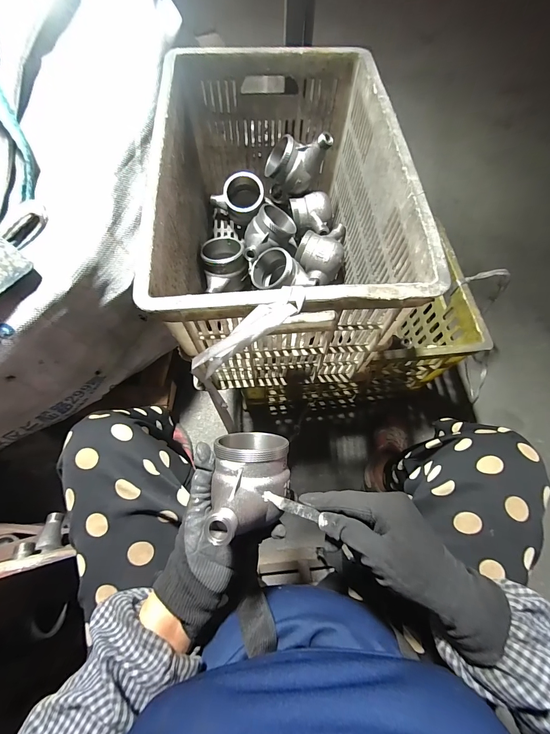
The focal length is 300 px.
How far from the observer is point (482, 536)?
1.146 ft

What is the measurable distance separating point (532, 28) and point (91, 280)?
2.406 metres

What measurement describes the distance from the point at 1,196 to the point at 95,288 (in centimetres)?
25.7

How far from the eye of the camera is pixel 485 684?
0.744 ft

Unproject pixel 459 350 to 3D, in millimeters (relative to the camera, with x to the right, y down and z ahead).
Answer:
(359, -32, 593)

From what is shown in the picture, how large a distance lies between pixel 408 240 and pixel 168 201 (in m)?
0.301

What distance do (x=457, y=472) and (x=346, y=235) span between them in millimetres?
452

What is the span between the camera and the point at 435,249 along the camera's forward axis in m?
0.327

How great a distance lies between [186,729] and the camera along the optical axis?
7.40 inches

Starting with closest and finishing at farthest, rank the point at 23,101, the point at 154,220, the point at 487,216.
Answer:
1. the point at 154,220
2. the point at 23,101
3. the point at 487,216

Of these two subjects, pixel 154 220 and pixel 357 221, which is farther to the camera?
pixel 357 221

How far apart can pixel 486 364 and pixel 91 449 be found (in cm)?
101.7

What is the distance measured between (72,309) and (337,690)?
511 millimetres

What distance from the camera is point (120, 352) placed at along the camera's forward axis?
59.4 cm

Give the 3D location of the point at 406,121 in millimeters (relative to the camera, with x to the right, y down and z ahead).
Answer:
(597, -1117, 1385)

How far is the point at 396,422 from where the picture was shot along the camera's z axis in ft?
2.754

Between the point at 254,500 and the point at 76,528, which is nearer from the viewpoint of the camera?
the point at 254,500

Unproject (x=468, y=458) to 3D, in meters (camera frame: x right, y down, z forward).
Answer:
(0.254, 0.120, 0.400)

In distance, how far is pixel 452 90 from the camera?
66.97 inches

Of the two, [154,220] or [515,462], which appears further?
[515,462]

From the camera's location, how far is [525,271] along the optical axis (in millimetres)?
1249

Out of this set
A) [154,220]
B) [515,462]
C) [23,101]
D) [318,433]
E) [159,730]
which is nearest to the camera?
[159,730]

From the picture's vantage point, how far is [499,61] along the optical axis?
5.187ft
